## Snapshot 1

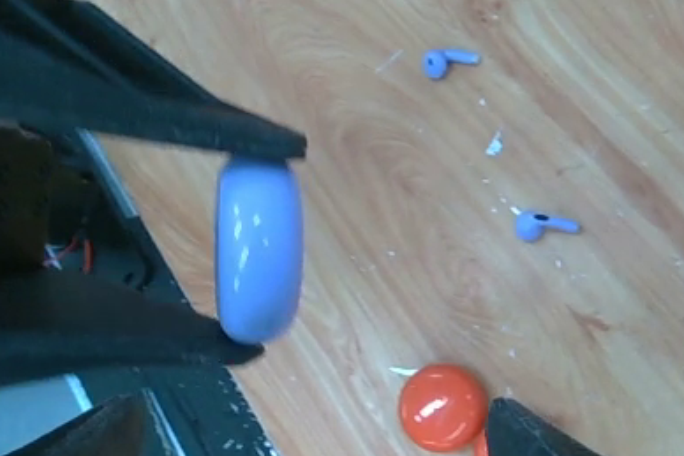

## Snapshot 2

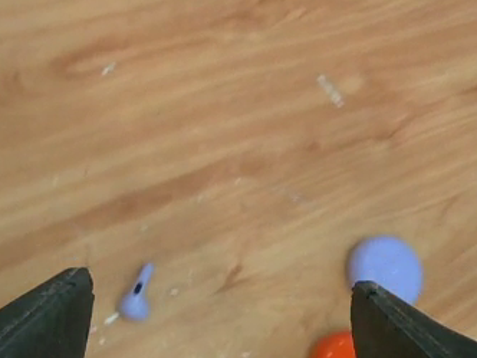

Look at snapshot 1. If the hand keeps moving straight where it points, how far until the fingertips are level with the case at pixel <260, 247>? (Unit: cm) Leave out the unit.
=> 3.1
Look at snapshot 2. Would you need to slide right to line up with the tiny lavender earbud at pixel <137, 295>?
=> nope
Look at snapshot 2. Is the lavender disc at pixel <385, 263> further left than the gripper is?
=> nope
